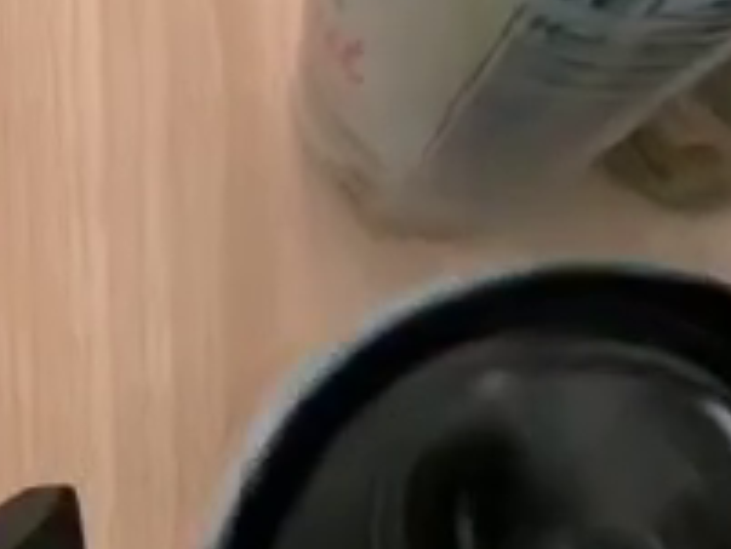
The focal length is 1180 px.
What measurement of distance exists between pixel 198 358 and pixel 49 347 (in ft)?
0.095

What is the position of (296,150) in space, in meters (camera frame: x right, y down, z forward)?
(-0.014, -0.024, 0.237)

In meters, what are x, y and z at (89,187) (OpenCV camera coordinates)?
(-0.054, -0.017, 0.234)

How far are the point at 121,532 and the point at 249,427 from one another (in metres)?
0.032

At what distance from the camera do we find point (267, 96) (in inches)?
9.36

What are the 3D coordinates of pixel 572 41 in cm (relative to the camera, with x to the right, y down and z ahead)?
(2.0, -2.2, 11.3)

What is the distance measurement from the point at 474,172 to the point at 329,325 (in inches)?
2.75

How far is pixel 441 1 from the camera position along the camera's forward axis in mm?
117

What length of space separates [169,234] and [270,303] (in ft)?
0.079

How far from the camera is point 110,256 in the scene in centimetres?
23.3

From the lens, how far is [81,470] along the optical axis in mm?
227

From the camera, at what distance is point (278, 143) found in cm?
23.7

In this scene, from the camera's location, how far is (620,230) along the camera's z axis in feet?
0.801

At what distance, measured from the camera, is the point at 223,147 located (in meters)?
0.237

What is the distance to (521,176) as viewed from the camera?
0.176 m

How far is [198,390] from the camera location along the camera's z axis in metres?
0.231
